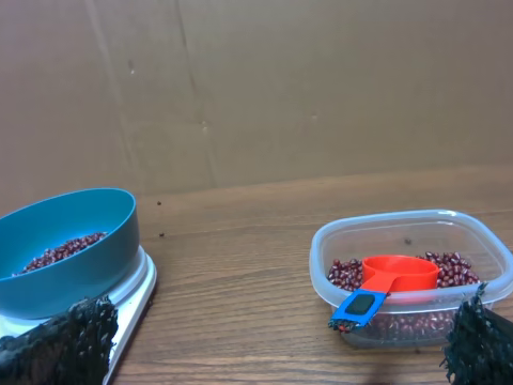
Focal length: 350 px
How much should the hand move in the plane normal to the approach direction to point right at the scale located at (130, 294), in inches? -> The gripper should go 6.4 in to the left and 6.8 in down.
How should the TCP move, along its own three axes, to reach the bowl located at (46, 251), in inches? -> Using the gripper's own axes, the move from the fingertips to the bowl located at (46, 251) is 11.0 in to the left, 6.2 in down and 10.2 in forward.
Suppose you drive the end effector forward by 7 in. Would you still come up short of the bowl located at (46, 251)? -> Yes.
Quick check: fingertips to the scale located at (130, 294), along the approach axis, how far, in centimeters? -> I'd say 20.5 cm.
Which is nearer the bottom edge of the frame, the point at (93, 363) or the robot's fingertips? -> The point at (93, 363) is closer to the bottom edge than the robot's fingertips.
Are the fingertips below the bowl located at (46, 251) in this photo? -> Yes.
